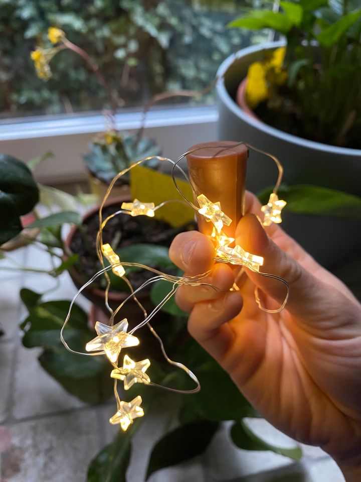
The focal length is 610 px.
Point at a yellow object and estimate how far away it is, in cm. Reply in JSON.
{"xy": [161, 194], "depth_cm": 51.6}
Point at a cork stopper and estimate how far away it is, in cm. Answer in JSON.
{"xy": [219, 179], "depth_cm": 34.2}
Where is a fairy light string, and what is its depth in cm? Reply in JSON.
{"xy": [118, 329], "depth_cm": 32.3}
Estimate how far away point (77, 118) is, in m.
0.74
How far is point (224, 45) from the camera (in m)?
0.73
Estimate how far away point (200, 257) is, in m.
0.36
